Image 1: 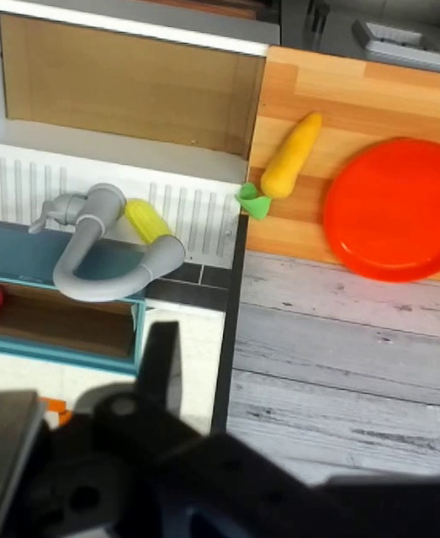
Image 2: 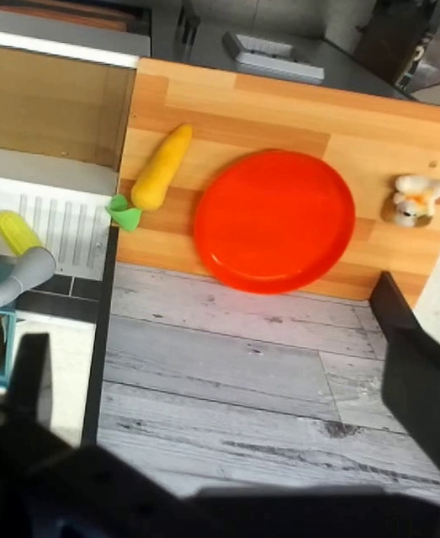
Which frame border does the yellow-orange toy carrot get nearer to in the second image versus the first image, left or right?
Left
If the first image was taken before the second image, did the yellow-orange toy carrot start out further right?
Yes
